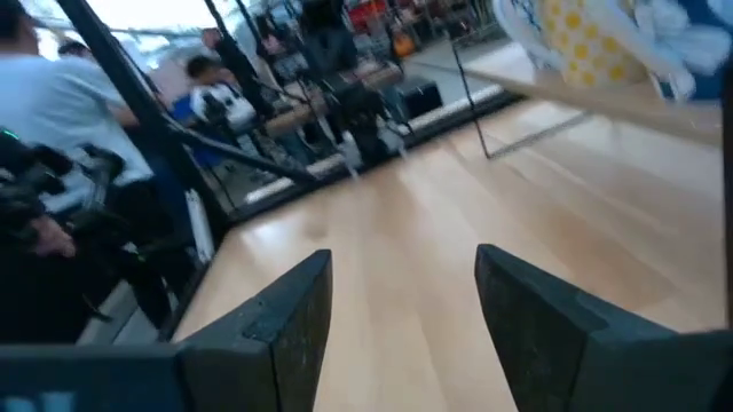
The depth of the surface at [531, 345] is 0.075 metres.
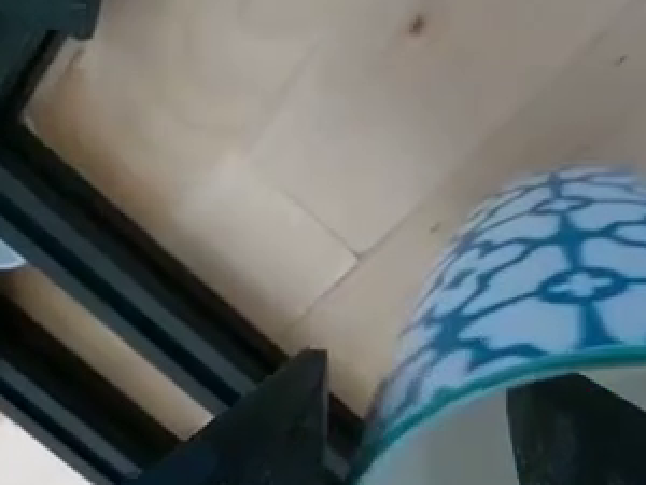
The depth of the surface at [141, 255] is 0.200 metres.
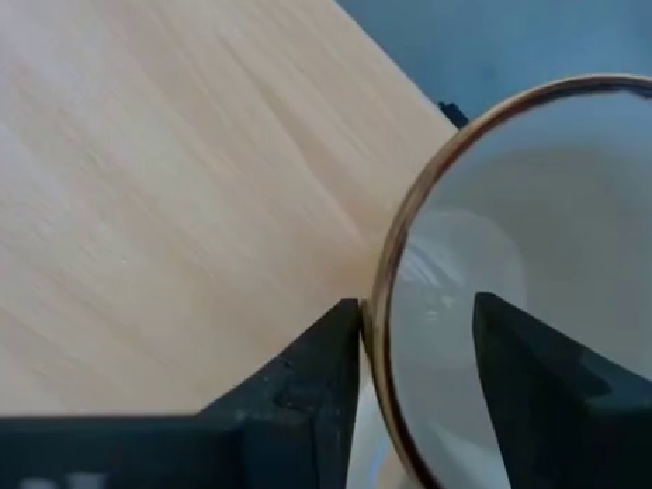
The depth of the surface at [604, 395] is 0.058 metres.
